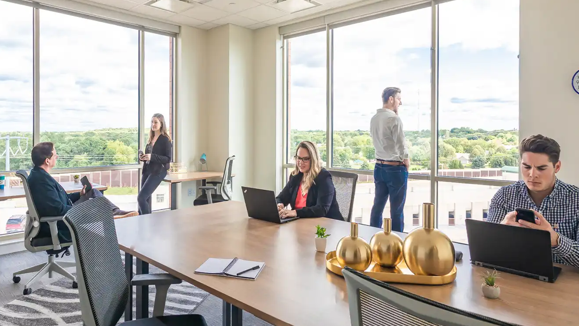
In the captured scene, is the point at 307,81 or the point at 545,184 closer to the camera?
the point at 545,184

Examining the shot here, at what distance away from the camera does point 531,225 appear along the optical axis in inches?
66.3

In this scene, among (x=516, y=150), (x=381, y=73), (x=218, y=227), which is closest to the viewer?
(x=218, y=227)

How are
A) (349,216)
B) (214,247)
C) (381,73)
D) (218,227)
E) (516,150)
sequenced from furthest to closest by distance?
(381,73)
(516,150)
(349,216)
(218,227)
(214,247)

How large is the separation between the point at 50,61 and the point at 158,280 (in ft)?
13.3

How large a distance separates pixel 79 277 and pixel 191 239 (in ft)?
3.02

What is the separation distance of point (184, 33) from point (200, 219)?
416 cm

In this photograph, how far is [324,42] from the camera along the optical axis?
557cm

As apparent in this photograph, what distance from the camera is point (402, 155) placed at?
4.32 metres

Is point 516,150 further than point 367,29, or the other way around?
point 367,29

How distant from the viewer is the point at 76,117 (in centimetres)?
473

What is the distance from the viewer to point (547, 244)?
1510 millimetres

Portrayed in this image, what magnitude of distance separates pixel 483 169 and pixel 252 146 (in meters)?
3.33

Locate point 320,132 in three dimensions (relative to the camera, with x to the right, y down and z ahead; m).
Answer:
(0.43, -0.45, 5.72)

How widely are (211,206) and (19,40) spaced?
10.8 feet

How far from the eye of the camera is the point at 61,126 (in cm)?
458

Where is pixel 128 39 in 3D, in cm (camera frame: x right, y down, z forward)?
(-230, -176, 524)

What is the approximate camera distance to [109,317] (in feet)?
4.30

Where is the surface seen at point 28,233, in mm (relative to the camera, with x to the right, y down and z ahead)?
(-2147, 582, 3001)

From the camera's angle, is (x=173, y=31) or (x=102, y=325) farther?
(x=173, y=31)

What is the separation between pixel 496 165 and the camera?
14.1ft

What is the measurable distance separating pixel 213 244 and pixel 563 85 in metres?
3.48

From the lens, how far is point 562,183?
6.31 ft
